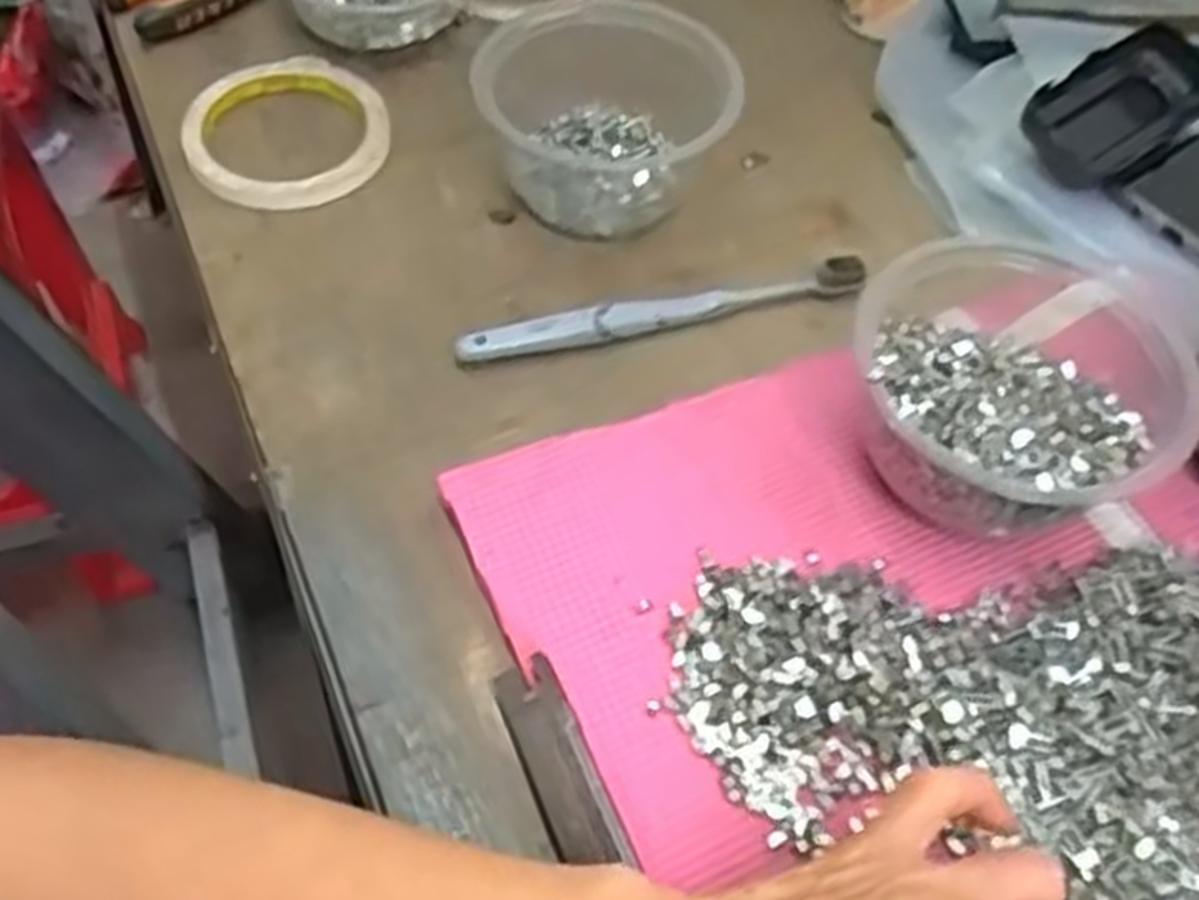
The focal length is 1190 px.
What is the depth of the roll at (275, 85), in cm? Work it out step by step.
Opposite edges: (179, 134), (391, 134)
True size across the view ≈ 10.3 cm
Size in pixels = 391 - 179 = 212 px
Distance = focal length * true size / size in pixels = 1190 * 10.3 / 212 = 57.8 cm
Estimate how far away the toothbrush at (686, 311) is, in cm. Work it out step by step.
Opposite edges: (454, 354), (867, 273)
True size across the view ≈ 17.9 cm
Size in pixels = sqrt((867 - 454)^2 + (354 - 273)^2) = 421 px
Distance = focal length * true size / size in pixels = 1190 * 17.9 / 421 = 50.6 cm
